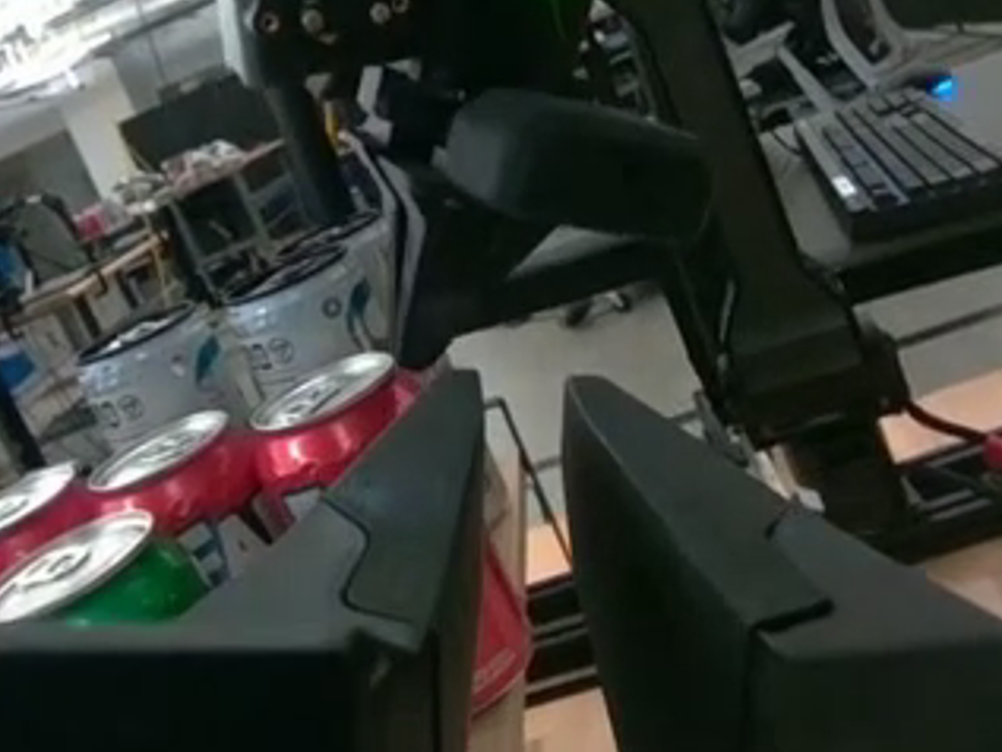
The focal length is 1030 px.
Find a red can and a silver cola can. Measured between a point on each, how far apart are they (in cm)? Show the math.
Red can: at (45, 507), depth ≈ 36.1 cm
Silver cola can: at (156, 380), depth ≈ 40.1 cm
Difference across the image ≈ 4.9 cm
Depth difference = 40.1 − 36.1 = 4.0 cm
Straight-line distance = √(difference across the image² + depth difference²) = √(4.9² + 4.0²) = 6.3 cm
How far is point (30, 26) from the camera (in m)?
4.867
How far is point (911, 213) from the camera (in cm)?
83.6
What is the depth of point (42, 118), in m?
4.896
